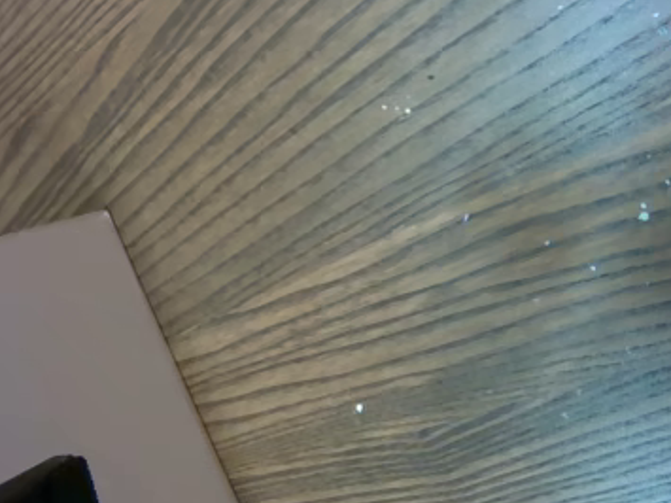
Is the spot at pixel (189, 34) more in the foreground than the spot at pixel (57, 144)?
yes
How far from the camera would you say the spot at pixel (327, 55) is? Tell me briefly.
It's roughly 21.1 cm from the lens.
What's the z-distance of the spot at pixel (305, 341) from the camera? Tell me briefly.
I'd estimate 24.7 cm.
